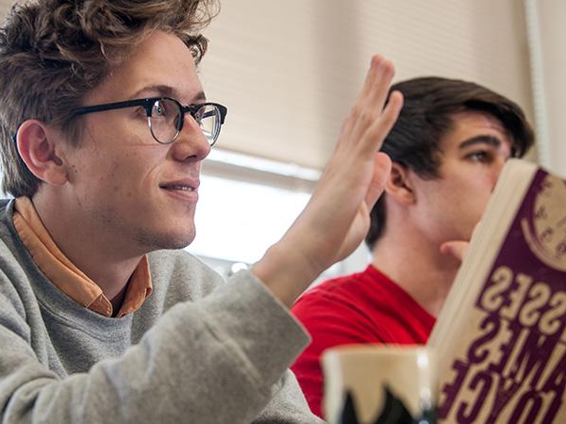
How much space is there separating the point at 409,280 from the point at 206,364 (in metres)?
1.28

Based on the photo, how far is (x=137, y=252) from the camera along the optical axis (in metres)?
1.33

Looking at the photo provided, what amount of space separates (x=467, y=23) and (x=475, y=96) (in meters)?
1.13

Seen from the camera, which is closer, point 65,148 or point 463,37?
point 65,148

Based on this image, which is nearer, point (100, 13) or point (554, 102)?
point (100, 13)

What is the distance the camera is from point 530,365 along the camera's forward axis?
3.29ft

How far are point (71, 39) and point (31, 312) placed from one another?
1.36ft

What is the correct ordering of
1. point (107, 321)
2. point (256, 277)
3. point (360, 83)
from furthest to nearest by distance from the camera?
point (360, 83)
point (107, 321)
point (256, 277)

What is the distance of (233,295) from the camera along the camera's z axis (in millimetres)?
887

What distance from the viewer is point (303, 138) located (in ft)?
8.81

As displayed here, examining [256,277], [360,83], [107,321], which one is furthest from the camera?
[360,83]

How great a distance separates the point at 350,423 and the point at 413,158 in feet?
5.57

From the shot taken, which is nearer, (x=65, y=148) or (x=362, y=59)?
(x=65, y=148)

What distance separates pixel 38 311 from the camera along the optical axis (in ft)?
3.87

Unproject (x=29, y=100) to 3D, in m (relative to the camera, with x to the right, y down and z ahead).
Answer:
(-0.36, -0.16, 1.39)

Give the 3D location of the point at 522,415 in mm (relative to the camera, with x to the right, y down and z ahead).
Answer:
(249, 212, 1016)

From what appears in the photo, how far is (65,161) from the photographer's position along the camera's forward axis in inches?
53.2

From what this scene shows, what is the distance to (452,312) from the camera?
935 mm

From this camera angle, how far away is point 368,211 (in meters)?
1.13

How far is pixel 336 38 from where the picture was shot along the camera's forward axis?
9.27 ft

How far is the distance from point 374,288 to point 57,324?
933mm

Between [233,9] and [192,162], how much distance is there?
1.31 metres

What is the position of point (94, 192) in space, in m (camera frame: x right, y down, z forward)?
(-0.25, -0.03, 1.32)
